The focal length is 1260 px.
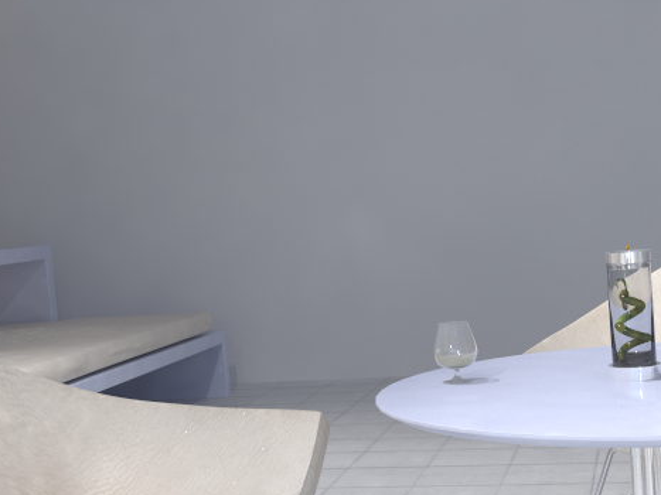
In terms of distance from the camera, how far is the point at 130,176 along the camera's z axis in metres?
6.12

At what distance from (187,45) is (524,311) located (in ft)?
6.63

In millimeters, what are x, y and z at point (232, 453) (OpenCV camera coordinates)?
(-169, 357, 2153)

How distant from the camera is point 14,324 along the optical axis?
5.67 metres

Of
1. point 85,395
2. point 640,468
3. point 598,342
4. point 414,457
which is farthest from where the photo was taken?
point 414,457

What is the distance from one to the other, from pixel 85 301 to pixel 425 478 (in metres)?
2.98

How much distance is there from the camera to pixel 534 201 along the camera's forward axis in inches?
223

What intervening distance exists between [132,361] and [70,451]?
252 cm

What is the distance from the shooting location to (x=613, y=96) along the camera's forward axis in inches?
219

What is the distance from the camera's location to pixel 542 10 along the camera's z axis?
562 cm

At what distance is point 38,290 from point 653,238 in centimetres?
277

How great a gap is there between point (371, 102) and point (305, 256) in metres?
0.78

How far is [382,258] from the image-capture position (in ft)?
19.2

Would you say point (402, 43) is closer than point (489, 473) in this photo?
No

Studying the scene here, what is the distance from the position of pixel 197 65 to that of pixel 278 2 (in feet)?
1.60

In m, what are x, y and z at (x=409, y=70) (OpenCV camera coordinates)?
(0.36, -0.80, 5.77)

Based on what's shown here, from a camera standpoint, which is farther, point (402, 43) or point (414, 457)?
point (402, 43)

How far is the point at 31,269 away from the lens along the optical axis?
575 centimetres

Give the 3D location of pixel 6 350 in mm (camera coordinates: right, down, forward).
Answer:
(-1169, 369, 4460)

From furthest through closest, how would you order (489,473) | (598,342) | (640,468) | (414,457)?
(414,457)
(489,473)
(598,342)
(640,468)

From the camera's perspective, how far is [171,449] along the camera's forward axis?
219cm

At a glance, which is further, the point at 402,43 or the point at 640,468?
the point at 402,43

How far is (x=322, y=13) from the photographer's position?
585 centimetres
